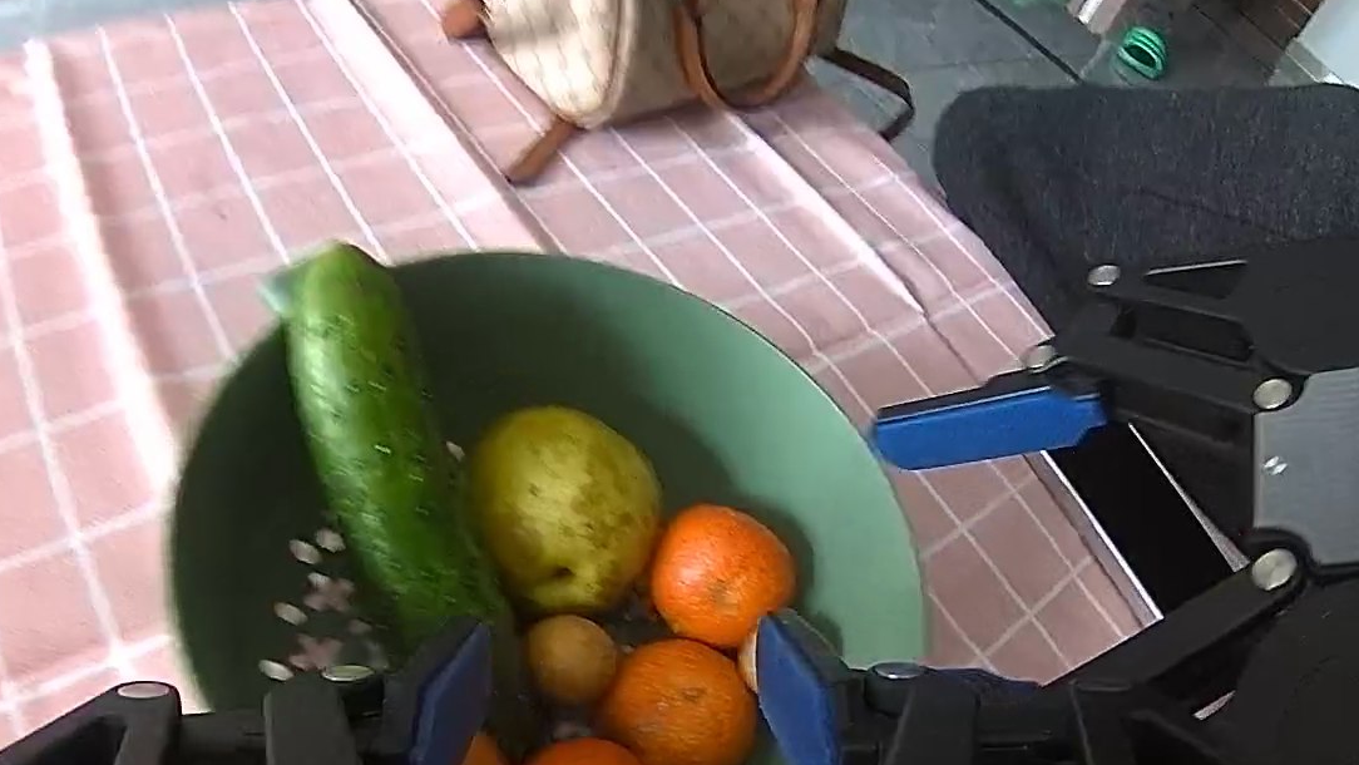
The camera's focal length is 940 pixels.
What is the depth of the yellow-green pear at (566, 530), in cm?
26.5
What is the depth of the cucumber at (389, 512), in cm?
24.0
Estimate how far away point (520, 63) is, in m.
0.454
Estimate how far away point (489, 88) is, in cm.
46.0
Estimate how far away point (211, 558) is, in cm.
21.0
